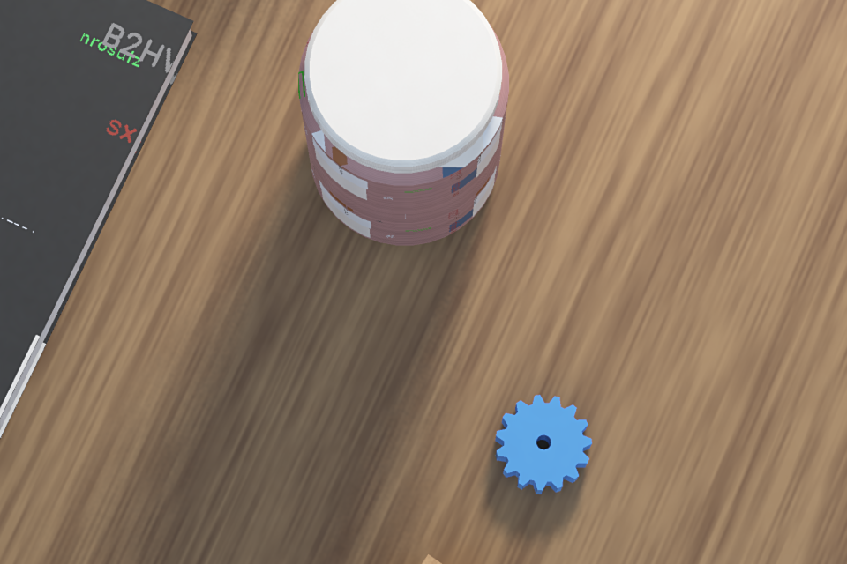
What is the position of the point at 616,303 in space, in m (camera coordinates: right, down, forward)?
(0.081, 0.009, 1.150)

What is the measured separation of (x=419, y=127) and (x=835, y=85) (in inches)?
9.20

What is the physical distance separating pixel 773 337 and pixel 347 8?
0.25 metres

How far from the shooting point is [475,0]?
1.17 metres

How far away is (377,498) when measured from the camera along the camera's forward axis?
1134 millimetres

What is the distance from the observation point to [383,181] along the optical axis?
1.03 m

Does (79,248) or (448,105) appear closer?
(448,105)

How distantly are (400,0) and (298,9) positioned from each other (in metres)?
0.15

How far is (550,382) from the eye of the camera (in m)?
1.14

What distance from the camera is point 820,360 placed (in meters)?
1.15

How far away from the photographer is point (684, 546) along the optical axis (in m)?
1.13

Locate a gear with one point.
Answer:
(550, 430)

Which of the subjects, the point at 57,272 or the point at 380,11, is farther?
the point at 57,272

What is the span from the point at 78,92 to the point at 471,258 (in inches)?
7.08

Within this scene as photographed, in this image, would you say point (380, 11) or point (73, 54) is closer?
point (380, 11)

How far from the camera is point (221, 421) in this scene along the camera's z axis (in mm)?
1140

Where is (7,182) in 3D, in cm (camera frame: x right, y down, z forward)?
(-17.4, -4.2, 113.8)

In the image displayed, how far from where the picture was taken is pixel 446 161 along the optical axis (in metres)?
1.03
